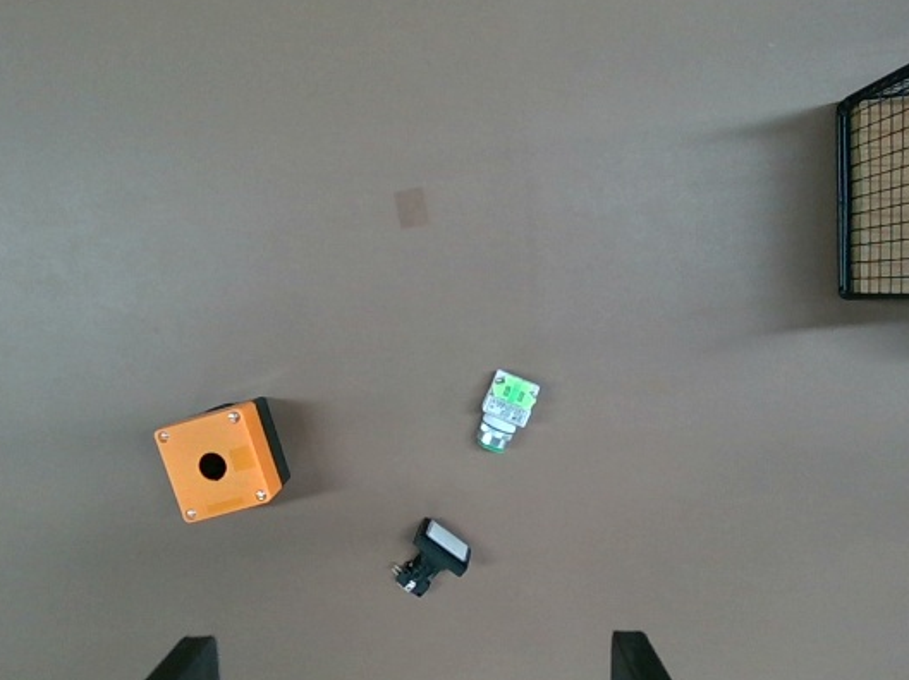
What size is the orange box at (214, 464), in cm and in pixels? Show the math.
True size ~ 8.8 cm
Opposite edges: (169, 478), (279, 444)
Size in pixels = sqrt((279 - 169)**2 + (478 - 444)**2) = 115 px
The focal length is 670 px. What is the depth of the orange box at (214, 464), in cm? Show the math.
Depth = focal length * true size / size in pixels = 670 * 8.8 / 115 = 51.3 cm
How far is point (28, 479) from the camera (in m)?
0.578
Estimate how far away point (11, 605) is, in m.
0.595
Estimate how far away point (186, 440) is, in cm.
50.6
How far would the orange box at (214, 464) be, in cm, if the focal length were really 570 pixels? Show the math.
Depth = focal length * true size / size in pixels = 570 * 8.8 / 115 = 43.6 cm
